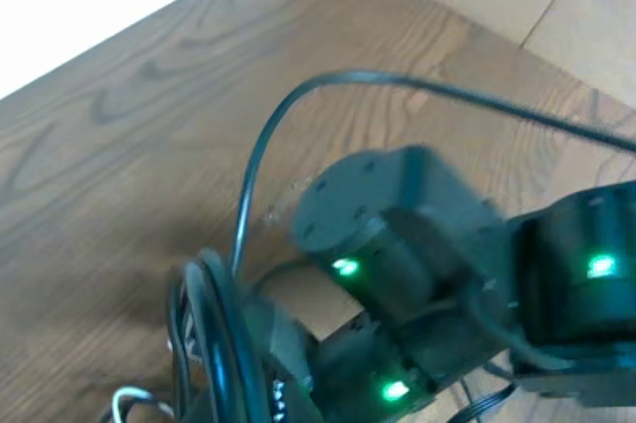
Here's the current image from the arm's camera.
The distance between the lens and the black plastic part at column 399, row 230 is 211 mm.
